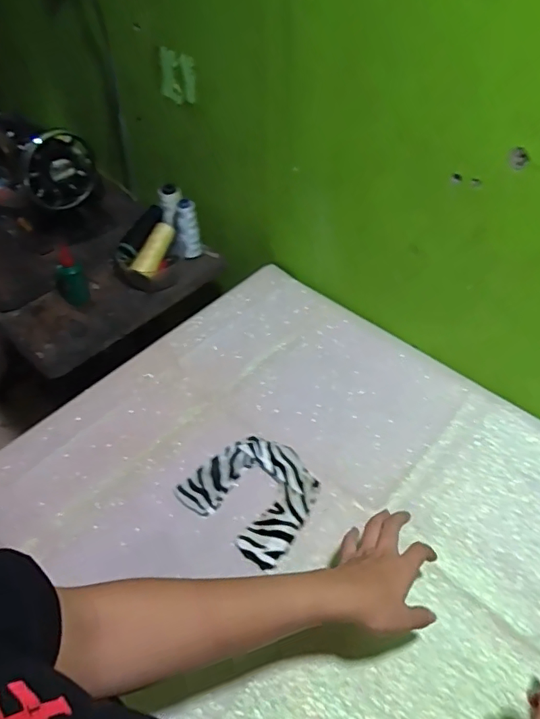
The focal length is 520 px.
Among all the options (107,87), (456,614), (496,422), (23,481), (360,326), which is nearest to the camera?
(456,614)

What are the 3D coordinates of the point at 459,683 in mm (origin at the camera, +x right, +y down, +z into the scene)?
(186, 318, 531)

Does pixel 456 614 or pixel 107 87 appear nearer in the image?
pixel 456 614

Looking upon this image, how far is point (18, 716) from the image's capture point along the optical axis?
0.661ft

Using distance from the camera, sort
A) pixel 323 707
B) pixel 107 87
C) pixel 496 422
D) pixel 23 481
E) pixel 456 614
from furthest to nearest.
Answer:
pixel 107 87, pixel 496 422, pixel 23 481, pixel 456 614, pixel 323 707

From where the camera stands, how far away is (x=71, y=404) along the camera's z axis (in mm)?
740

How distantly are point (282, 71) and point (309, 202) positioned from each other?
19.8cm

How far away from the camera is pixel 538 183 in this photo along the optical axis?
558 mm

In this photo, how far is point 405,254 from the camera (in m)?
0.745

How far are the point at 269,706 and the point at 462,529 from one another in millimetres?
293

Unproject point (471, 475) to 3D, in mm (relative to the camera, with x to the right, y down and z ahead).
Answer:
(259, 149, 683)

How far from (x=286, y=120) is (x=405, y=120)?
22.2 cm

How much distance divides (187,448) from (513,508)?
1.379 feet

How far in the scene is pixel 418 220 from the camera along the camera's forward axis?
2.292 ft

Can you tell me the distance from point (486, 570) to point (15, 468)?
58.9 centimetres

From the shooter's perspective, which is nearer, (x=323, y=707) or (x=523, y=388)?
(x=323, y=707)

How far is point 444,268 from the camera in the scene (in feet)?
2.313

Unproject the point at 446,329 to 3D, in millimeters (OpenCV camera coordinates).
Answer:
(261, -46, 773)

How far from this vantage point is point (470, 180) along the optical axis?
0.606m

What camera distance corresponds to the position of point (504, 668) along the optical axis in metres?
0.544

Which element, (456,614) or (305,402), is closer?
(456,614)

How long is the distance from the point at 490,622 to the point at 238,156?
0.787 m

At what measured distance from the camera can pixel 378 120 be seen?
669 mm
